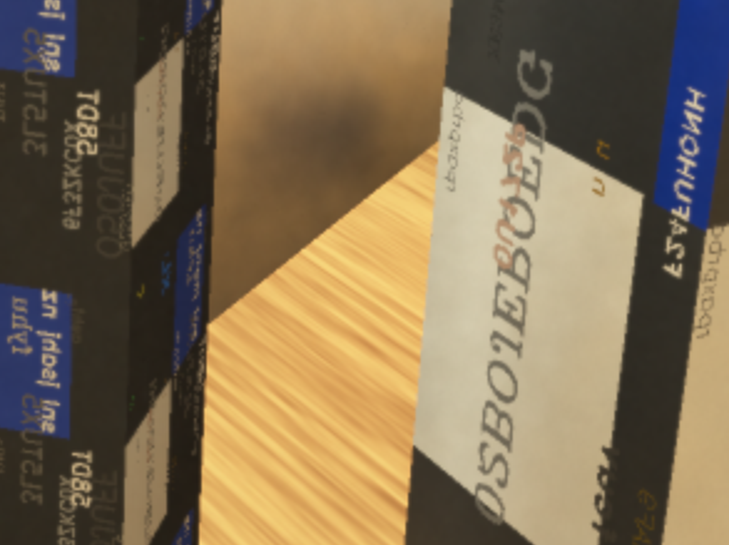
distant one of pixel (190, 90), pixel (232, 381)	Pixel (232, 381).
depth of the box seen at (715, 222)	12.3 in.
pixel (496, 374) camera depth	14.6 in.
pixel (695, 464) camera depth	13.1 in.
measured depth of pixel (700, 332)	12.7 in.
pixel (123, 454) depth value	13.3 in.
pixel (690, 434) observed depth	13.0 in.
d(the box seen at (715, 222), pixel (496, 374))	2.8 in.
